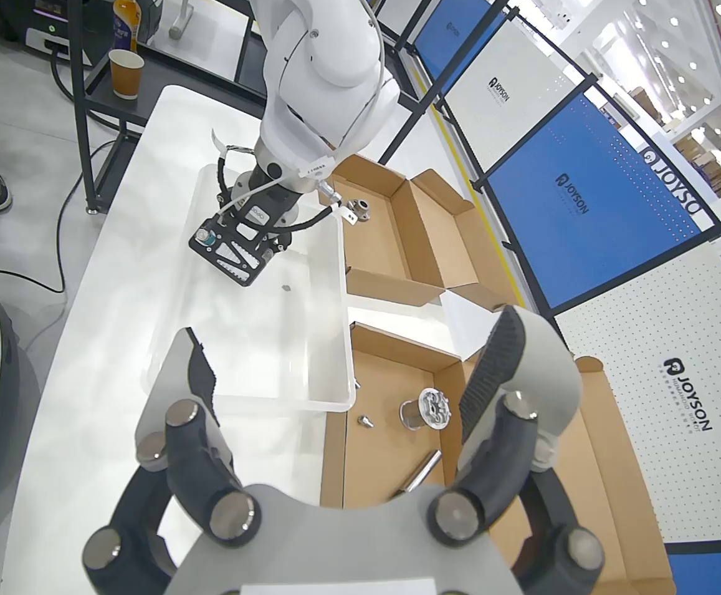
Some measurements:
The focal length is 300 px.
1. Give the depth of the paper cup at pixel (126, 75) relative to the camera. Give it in inches. Round it. Reply in plain English.
24 inches.
2. The paper cup at pixel (126, 75) from point (565, 273), distance? Give it in inches. Round it. Reply in plain English.
It's about 94 inches.
3. Tell me how far it is between point (671, 314) and point (307, 4). Give it in inches. Round it. Reply in plain English.
Best guess: 89 inches.
4. Taking depth into account, what's the distance between point (651, 108) and point (44, 542)? Give it in inches. Round it. Reply in plain English.
My estimate is 148 inches.
5. What's the depth of point (651, 108) in this frame? Give it in inches. Round it. Reply in plain English.
I'd estimate 87 inches.
